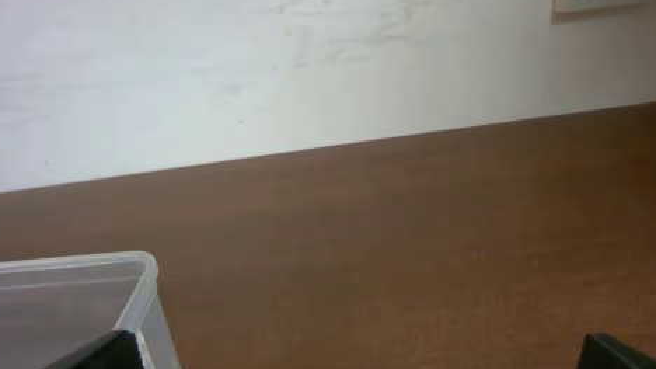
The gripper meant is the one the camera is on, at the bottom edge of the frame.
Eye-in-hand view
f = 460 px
Moving straight along its axis, the tool tip reaches the level of the container at (9, 314) after 148 mm.
